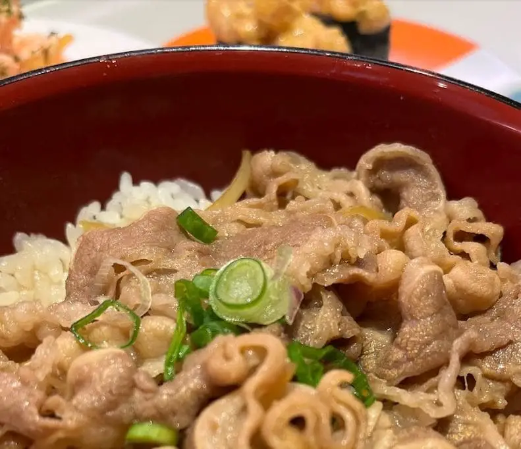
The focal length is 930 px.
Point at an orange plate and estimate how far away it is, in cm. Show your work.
Position in the image: (402, 43)
Edges: (170, 41), (475, 46)
Span in the image = √((475 - 170)² + (46 - 41)²) = 305 px
True span ≈ 13.1 cm
Depth = focal length · true span / span in the image = 930 · 13.1 / 305 = 39.9 cm
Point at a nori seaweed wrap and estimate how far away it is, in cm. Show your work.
Position in the image: (364, 39)
Edges: (317, 16), (388, 51)
Span in the image = √((388 - 317)² + (51 - 16)²) = 79 px
True span ≈ 3.1 cm
Depth = focal length · true span / span in the image = 930 · 3.1 / 79 = 36.5 cm
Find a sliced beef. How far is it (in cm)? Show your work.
Position in the image: (420, 324)
Edges: (408, 376), (432, 263)
Span in the image = √((432 - 408)² + (376 - 263)²) = 116 px
True span ≈ 2.7 cm
Depth = focal length · true span / span in the image = 930 · 2.7 / 116 = 21.6 cm
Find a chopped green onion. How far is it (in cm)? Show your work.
Position in the image: (332, 361)
Edges: (287, 348), (373, 394)
Span in the image = √((373 - 287)² + (394 - 348)²) = 98 px
True span ≈ 2.3 cm
Depth = focal length · true span / span in the image = 930 · 2.3 / 98 = 21.8 cm
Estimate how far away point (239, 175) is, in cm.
27.5
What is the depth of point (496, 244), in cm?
25.2
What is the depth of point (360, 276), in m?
0.226
